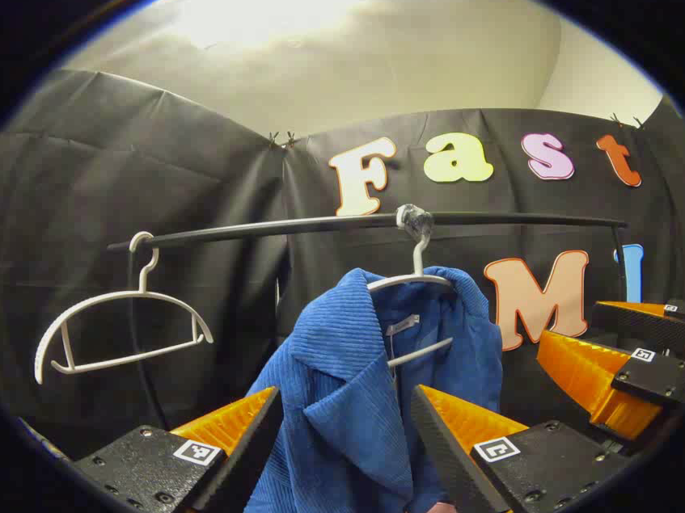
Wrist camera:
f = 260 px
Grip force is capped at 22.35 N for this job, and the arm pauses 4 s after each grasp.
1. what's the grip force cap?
22.35 N
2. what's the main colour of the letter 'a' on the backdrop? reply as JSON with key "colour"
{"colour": "yellow"}
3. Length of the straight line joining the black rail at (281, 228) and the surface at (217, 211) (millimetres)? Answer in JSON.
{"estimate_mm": 594}
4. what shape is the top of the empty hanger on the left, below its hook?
a wide curved arch
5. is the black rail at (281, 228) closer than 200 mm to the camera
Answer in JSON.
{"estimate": false}
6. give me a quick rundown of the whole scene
A blue ribbed garment hangs on a white hanger from a dark bar, with an empty white hanger to its left. Behind them is a black sheet with colourful cut-out letters on it. Orange and black gripper fingers with small square markers show along the bottom and right.
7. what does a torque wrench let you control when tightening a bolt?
the torque applied
